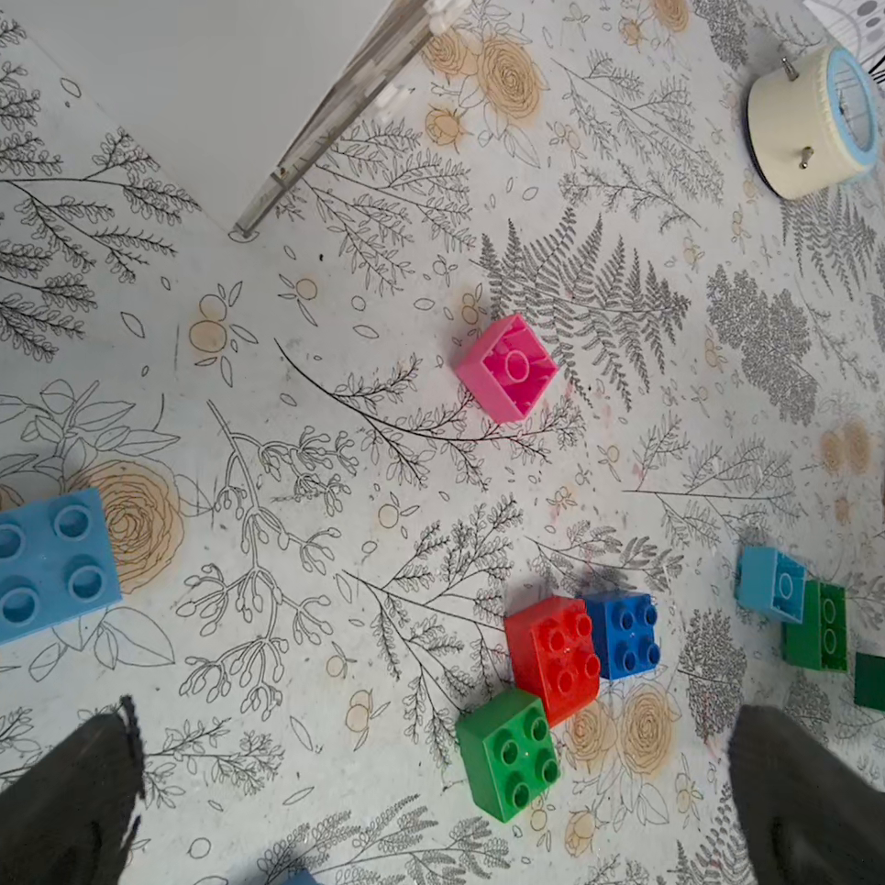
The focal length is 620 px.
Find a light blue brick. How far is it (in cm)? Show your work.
Position in the image: (43, 566)
Edge pixels: (29, 504), (59, 624)
Size in pixels = √((59 - 29)² + (624 - 504)²) = 124 px
Actual size ≈ 3.2 cm
Depth = focal length · actual size / size in pixels = 620 · 3.2 / 124 = 16.0 cm
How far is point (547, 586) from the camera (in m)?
0.29
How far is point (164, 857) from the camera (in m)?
0.19
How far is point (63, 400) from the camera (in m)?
0.19
